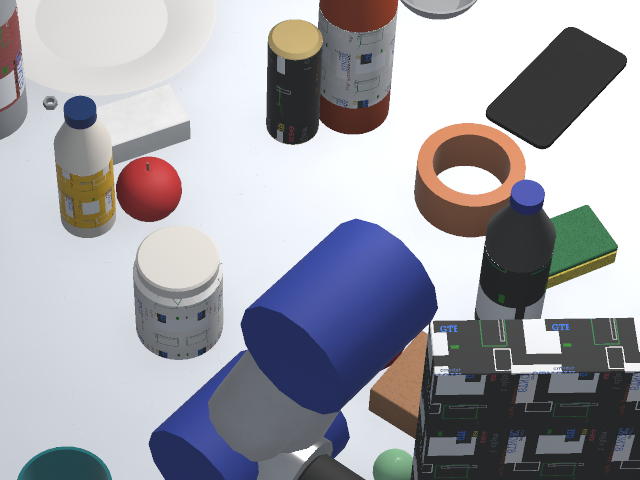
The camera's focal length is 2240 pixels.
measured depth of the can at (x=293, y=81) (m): 2.17
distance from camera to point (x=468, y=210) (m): 2.15
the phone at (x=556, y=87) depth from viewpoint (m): 2.29
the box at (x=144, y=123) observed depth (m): 2.22
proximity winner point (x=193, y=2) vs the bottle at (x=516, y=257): bottle at (x=516, y=257)
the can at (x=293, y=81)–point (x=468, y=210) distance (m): 0.21
